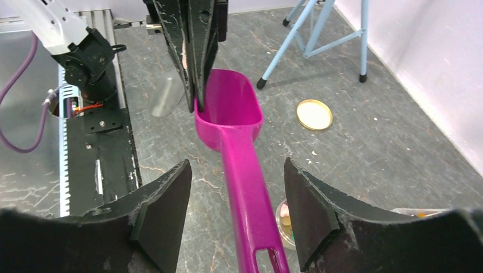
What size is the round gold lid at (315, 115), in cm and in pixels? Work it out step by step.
True span ≈ 8.7 cm
Opposite edges: (297, 115), (332, 115)
Apparent span = 332 − 297 = 35 px
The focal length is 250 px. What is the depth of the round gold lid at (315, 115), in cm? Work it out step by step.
Depth = focal length × true span ÷ apparent span = 250 × 8.7 ÷ 35 = 62.1 cm
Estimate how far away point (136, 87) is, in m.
0.566
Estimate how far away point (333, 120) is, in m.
0.583
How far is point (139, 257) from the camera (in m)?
0.073
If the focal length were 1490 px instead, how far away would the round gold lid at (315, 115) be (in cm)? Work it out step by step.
Depth = focal length × true span ÷ apparent span = 1490 × 8.7 ÷ 35 = 370.4 cm
